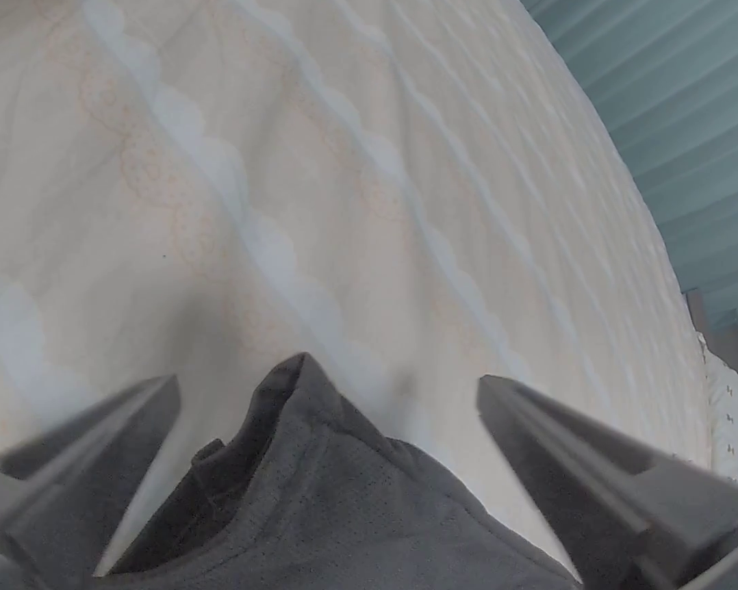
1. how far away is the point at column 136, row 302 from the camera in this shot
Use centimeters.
About 8.4 cm.
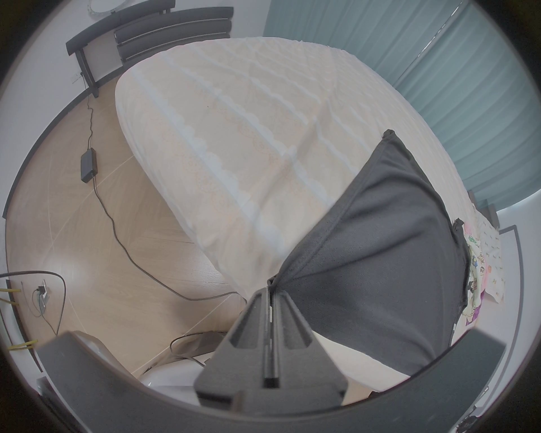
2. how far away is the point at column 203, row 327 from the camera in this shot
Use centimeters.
About 42.2 cm.
